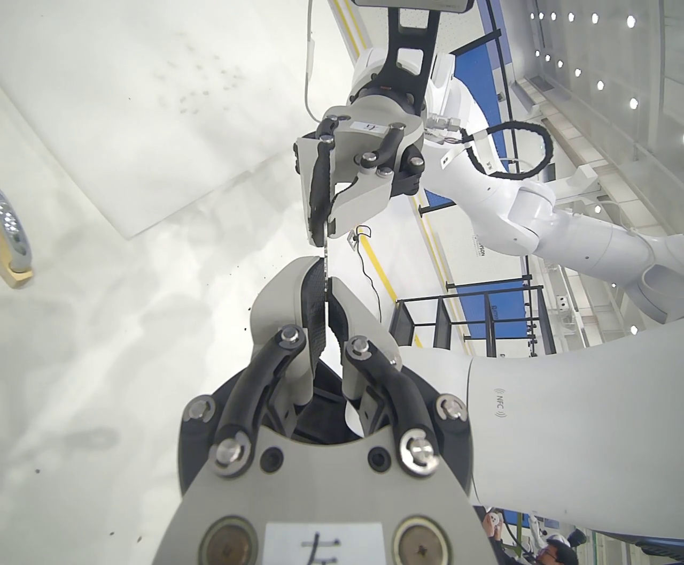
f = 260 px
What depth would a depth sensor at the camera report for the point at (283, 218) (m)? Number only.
0.31
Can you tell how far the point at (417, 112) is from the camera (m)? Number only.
0.21
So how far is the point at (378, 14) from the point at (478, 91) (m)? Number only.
1.08
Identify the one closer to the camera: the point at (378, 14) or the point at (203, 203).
point at (203, 203)
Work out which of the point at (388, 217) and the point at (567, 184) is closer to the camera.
point at (388, 217)
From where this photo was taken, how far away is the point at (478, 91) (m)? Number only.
2.19
